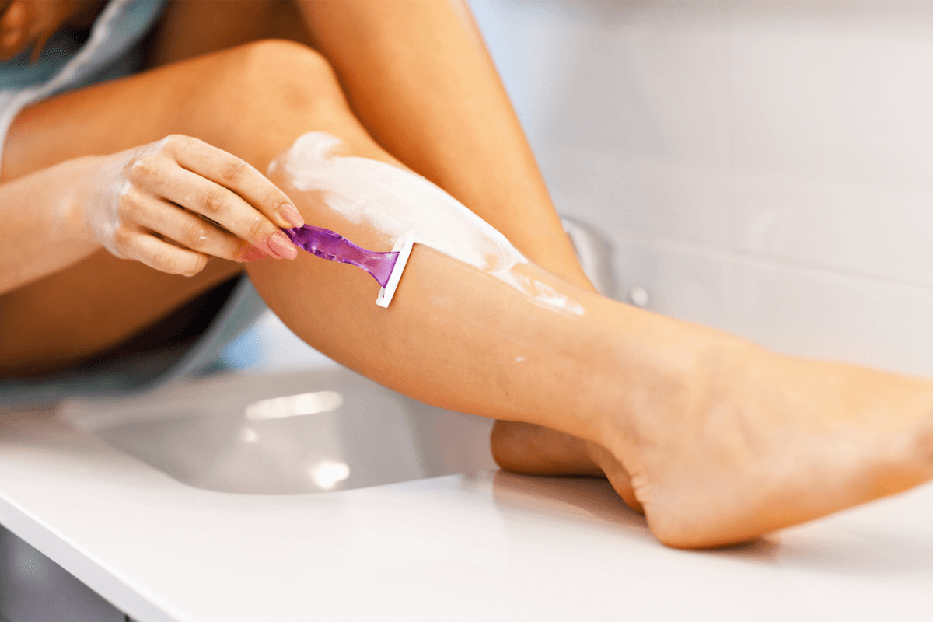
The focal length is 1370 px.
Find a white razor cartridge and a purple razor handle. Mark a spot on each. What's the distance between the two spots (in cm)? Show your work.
White razor cartridge: pixel (396, 270), depth ≈ 69.5 cm
Purple razor handle: pixel (356, 256), depth ≈ 70.4 cm
Offset in the image plane ≈ 2.2 cm
Depth offset = 70.4 - 69.5 = 0.9 cm
Straight-line distance = √(offset in the image plane² + depth offset²) = √(2.2² + 0.9²) = 2.4 cm
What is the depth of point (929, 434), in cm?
58.9
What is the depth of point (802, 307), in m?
0.92
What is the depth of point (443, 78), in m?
0.78
